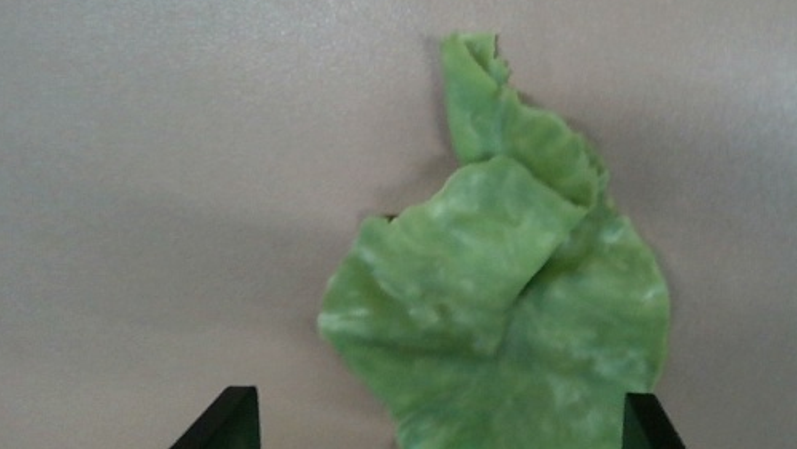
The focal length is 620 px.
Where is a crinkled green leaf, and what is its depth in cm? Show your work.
Position in the image: (499, 312)
Endpoints: (379, 217), (664, 353)
Size in the image = sqrt((664 - 379)**2 + (353 - 217)**2) = 316 px
Real size ~ 10.1 cm
Distance from the camera = focal length * real size / size in the image = 620 * 10.1 / 316 = 19.8 cm
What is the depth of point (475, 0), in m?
0.19
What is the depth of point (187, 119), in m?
0.19
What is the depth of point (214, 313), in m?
0.21
